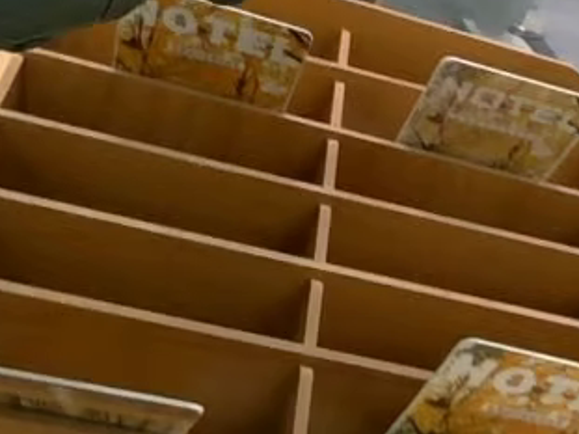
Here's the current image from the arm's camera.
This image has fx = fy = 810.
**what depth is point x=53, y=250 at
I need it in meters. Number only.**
0.220

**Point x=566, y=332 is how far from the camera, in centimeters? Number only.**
23.4

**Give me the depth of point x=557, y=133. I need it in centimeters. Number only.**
25.4

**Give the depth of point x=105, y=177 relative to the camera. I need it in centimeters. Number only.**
23.5

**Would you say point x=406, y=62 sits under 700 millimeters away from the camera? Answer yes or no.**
Yes

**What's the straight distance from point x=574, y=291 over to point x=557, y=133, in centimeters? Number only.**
5.1

